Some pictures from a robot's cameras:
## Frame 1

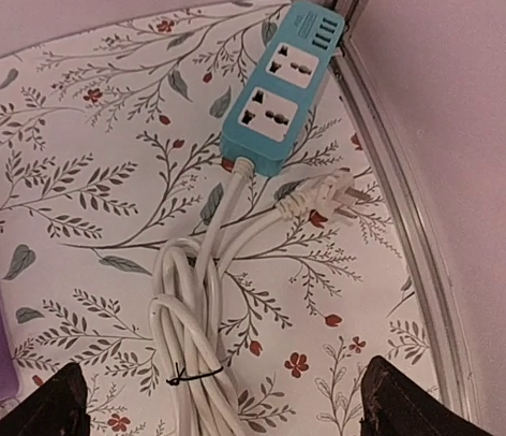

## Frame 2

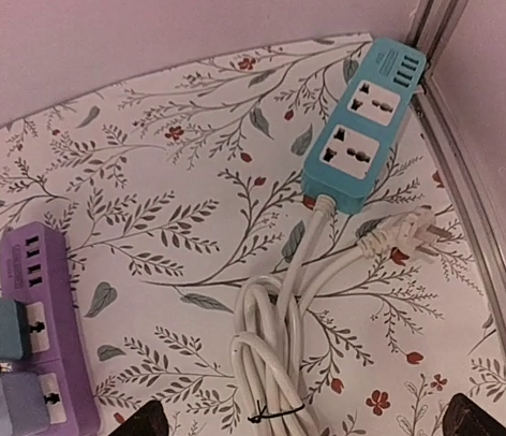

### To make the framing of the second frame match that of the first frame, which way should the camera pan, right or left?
right

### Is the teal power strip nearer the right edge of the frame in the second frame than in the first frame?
yes

